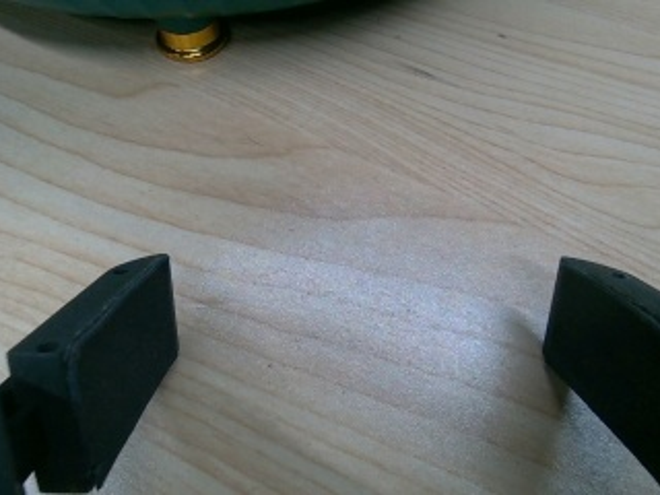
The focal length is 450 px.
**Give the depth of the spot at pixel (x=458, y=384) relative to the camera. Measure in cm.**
9.8 cm from the camera.

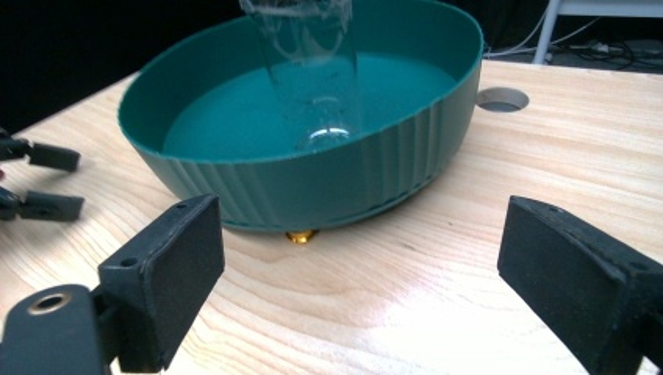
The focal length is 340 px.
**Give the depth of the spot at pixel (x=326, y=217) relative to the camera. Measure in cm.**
20.7 cm from the camera.

